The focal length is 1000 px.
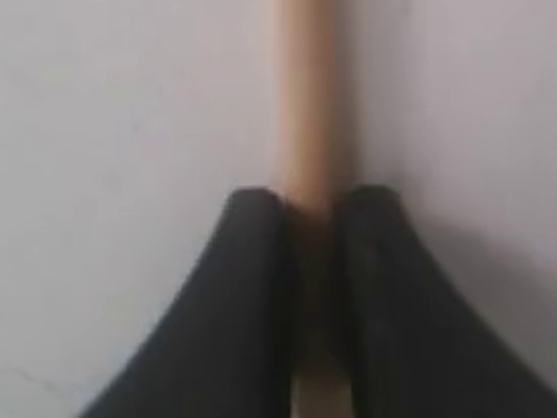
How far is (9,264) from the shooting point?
0.130 metres

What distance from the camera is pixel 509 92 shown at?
0.418ft

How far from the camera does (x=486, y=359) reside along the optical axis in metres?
0.094

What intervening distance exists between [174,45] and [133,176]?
0.68 inches

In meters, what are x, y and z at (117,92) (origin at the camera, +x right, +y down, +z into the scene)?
(-0.020, -0.014, 0.125)

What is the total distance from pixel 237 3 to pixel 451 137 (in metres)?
0.032

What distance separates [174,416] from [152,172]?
0.047 meters

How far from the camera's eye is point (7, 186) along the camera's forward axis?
12.8 centimetres

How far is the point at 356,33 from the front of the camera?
0.409 feet

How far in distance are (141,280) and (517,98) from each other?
0.053 m

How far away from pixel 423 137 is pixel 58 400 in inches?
2.24

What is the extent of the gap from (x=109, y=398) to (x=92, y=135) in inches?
1.78

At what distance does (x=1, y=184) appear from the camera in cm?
12.8

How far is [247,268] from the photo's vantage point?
0.115 meters

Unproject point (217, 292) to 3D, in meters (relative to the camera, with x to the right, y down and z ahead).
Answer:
(-0.006, 0.009, 0.108)

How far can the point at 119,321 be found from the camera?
0.132m

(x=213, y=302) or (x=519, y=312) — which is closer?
(x=213, y=302)

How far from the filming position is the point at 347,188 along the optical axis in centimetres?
12.7

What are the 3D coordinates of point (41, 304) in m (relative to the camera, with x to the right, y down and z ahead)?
(-0.030, 0.012, 0.131)
